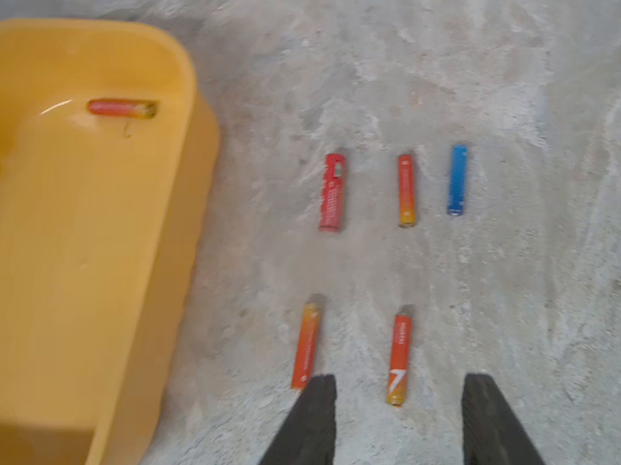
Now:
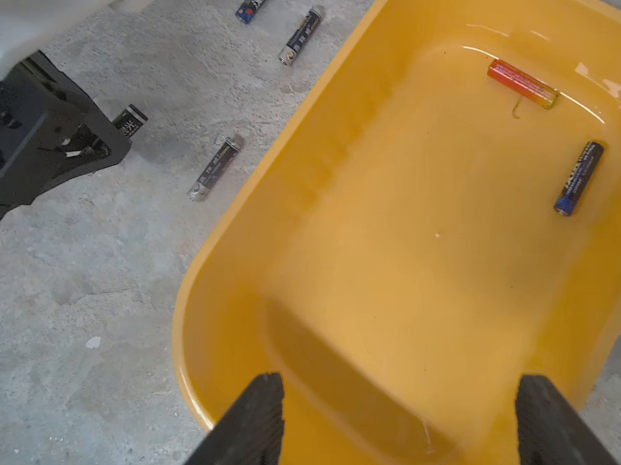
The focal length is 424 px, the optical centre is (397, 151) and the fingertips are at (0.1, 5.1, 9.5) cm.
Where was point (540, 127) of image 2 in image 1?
[149, 135]
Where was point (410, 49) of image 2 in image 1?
[5, 124]
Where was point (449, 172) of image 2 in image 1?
[80, 209]
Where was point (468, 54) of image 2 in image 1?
[68, 106]
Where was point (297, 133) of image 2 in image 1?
out of view
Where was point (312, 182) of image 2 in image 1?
out of view
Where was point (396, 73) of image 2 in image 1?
out of view
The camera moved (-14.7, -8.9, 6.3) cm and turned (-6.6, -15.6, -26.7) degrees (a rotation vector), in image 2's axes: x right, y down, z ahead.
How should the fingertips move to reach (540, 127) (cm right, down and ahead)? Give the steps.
Match in image 1: (149, 135)
Lens distortion: small
With the camera's turn undone = (149, 135) rotated by (6.6, 15.6, 26.7) degrees = (319, 15)
Disparity in x = 319 - 540 = -221 px
Pixels from centre = 319 - 397 = -78 px
Depth = (focal length * move right - pixels from centre * move ahead) / disparity = (424 * (-14.7) - (-78) * 6.3) / (-221) = (-6232.8 - (-491.4)) / (-221) = -5741.4 / (-221) = 26.0 cm
Right of the camera ≈ 8.8 cm
Down from the camera ≈ -1.3 cm
Offset = (right, down, depth) - fingertips = (8.8, -1.3, 26.0) - (0.1, 5.1, 9.5) = (8.7, -6.4, 16.5) cm
Between the fingers? no
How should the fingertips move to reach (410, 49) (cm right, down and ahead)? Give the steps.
Match in image 1: (5, 124)
Lens distortion: small
With the camera's turn undone = (5, 124) rotated by (6.6, 15.6, 26.7) degrees = (221, -42)
Disparity in x = 221 - 410 = -189 px
Pixels from centre = 221 - 397 = -176 px
Depth = (focal length * move right - pixels from centre * move ahead) / disparity = (424 * (-14.7) - (-176) * 6.3) / (-189) = (-6232.8 - (-1108.8)) / (-189) = -5124 / (-189) = 27.1 cm
Right of the camera ≈ 0.8 cm
Down from the camera ≈ -6.1 cm
Offset = (right, down, depth) - fingertips = (0.8, -6.1, 27.1) - (0.1, 5.1, 9.5) = (0.7, -11.2, 17.6) cm
Between the fingers? no
